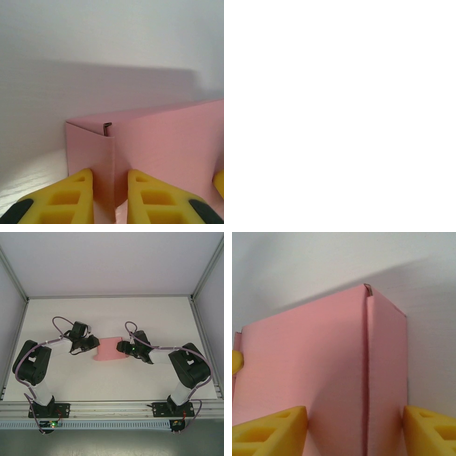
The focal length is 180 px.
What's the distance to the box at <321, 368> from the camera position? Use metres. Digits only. 0.095
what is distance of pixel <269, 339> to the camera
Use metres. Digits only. 0.137
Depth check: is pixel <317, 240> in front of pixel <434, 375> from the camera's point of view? no
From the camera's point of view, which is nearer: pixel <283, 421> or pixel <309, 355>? pixel <283, 421>
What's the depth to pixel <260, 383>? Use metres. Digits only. 0.138
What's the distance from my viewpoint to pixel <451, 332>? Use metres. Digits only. 0.088
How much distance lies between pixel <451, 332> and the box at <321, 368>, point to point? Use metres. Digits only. 0.068
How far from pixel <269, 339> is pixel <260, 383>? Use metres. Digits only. 0.033
